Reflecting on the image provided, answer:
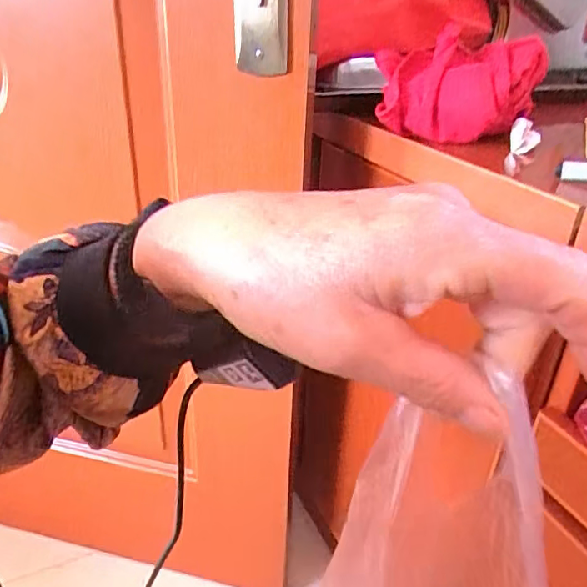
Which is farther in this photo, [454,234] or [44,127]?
[44,127]

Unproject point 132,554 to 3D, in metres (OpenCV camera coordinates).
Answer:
(-0.273, 0.443, 0.915)

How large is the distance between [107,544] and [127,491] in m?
0.134

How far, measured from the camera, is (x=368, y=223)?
0.567ft

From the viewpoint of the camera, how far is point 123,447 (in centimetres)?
80.8

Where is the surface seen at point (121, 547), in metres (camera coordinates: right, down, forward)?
(-0.294, 0.433, 0.918)

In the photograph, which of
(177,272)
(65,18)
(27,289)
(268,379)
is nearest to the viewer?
(177,272)

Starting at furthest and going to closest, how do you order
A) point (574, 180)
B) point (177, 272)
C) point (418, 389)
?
point (574, 180), point (177, 272), point (418, 389)

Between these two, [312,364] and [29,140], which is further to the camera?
[29,140]

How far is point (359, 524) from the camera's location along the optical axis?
0.691 feet

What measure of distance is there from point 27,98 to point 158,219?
1.813 ft

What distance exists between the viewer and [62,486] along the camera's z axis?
876 mm

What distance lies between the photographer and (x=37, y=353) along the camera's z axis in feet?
0.926

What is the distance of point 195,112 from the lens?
2.539 feet

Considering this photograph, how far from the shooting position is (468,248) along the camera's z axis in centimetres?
16.3

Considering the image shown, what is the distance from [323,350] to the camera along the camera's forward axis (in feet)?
0.590

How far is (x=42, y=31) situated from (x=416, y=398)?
615 millimetres

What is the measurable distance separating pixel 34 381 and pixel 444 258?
247 millimetres

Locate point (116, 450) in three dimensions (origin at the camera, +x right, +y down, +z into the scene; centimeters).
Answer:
(-27.0, 23.9, 81.8)

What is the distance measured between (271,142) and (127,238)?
454mm

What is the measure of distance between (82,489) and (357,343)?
843mm

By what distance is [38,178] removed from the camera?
72.6 cm

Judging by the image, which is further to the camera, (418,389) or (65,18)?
(65,18)
